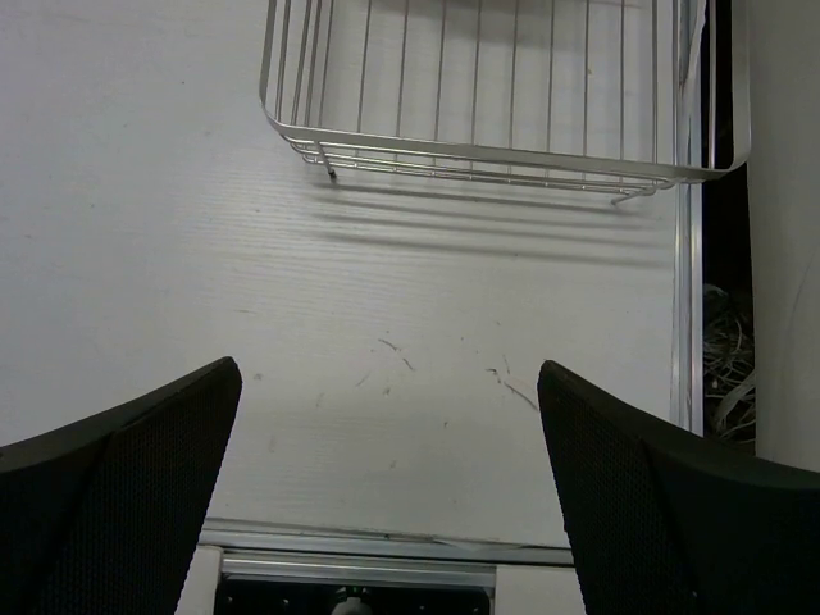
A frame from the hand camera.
How far apart are the jaw tips and the rack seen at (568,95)?
370 mm in a straight line.
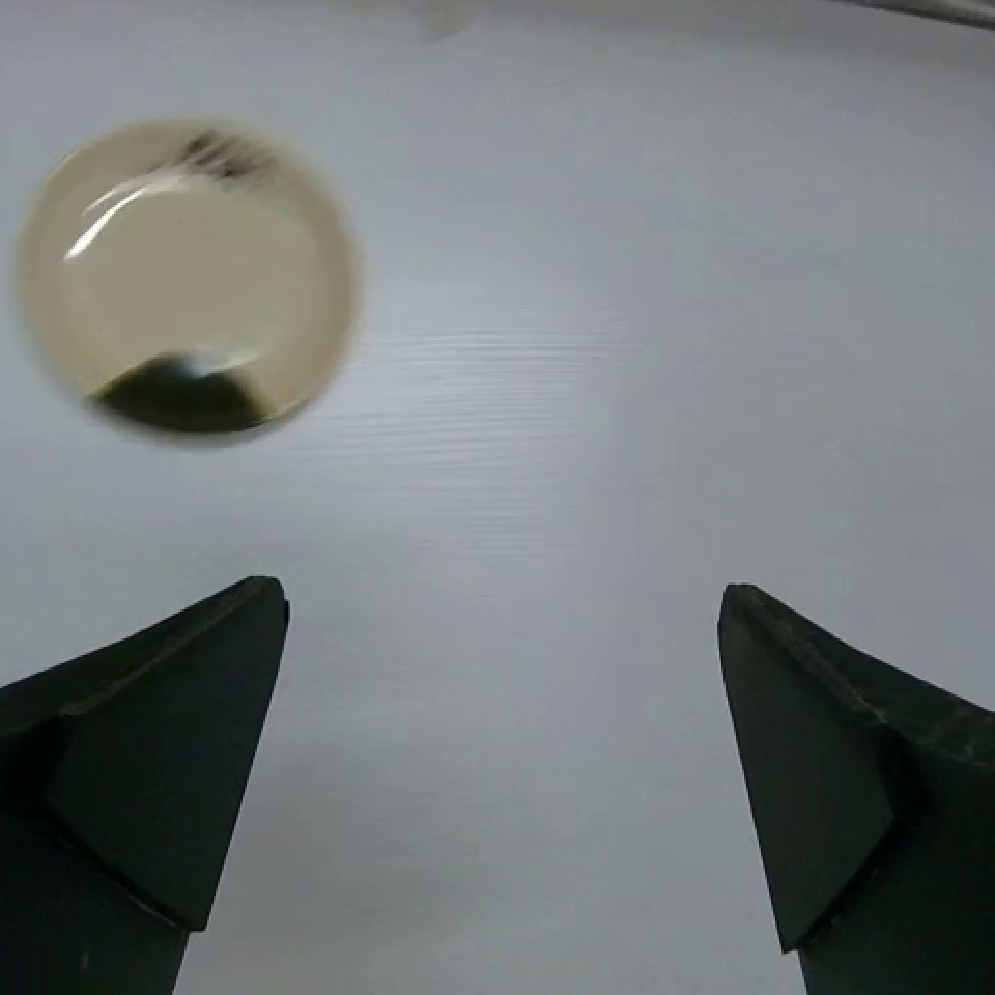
How far apart are the jaw tips and the tan plate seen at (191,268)?
302 mm in a straight line.
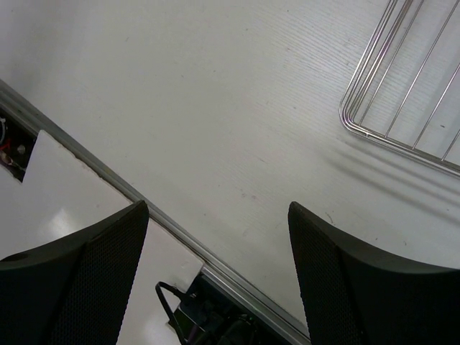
How far apart are the jaw tips and the dish rack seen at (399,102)?
287 mm in a straight line.
